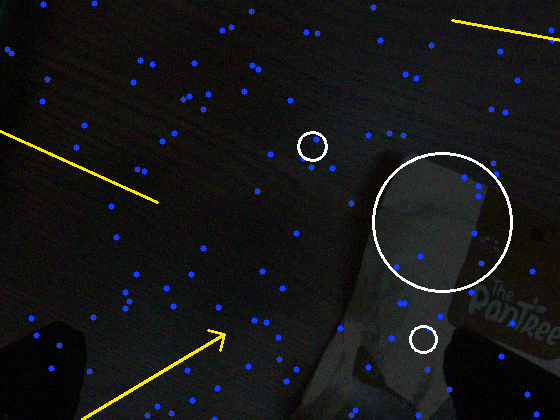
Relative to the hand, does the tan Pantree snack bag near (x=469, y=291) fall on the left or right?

right

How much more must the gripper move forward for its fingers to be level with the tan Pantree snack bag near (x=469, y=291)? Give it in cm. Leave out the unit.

6.8

